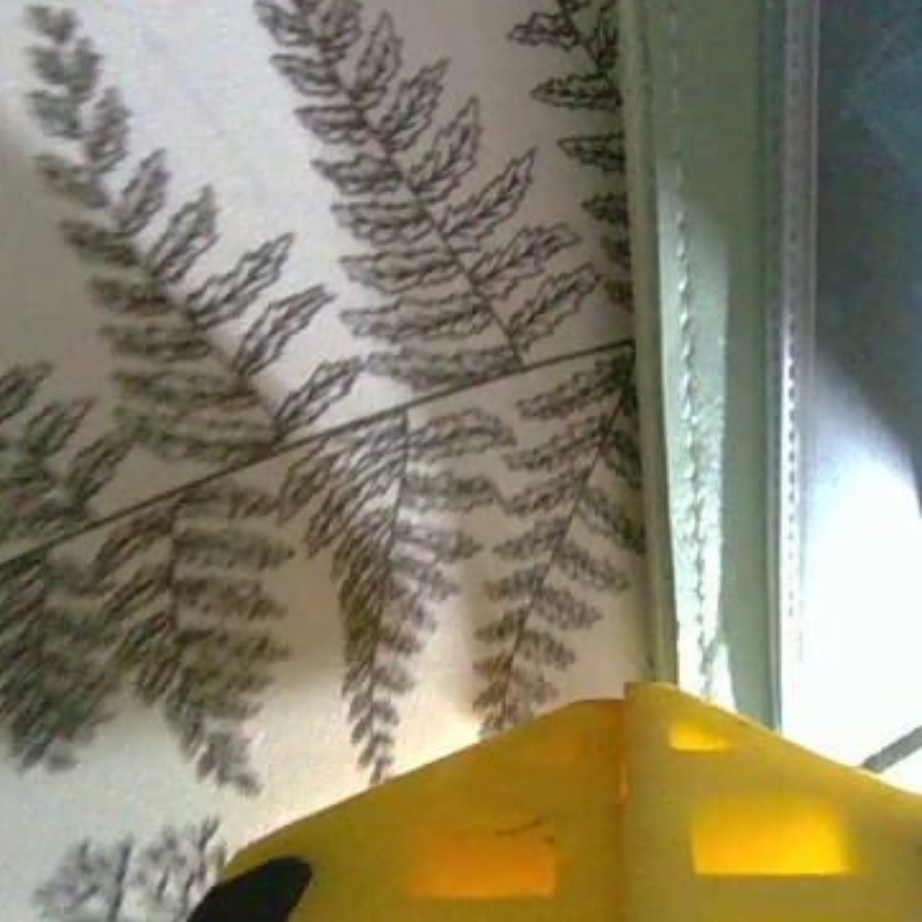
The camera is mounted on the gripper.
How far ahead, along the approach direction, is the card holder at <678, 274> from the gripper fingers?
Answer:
Around 1.8cm to go.
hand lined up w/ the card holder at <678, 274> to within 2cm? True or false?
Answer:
False.
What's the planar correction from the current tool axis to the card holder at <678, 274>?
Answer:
Shift 0.5cm to the right and 4.0cm up.
